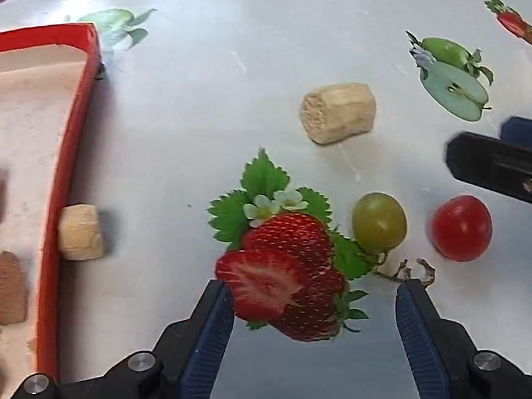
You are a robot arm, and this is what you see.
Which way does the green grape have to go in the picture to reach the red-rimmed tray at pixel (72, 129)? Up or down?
Up.
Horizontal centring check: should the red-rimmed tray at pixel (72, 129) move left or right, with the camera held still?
Right.
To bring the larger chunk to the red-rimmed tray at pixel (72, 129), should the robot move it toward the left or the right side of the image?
Left.
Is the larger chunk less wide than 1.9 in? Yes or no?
Yes.
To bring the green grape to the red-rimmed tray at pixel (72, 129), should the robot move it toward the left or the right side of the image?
Left.
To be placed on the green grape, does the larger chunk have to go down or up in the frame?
Down.
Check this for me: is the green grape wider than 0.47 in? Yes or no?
Yes.
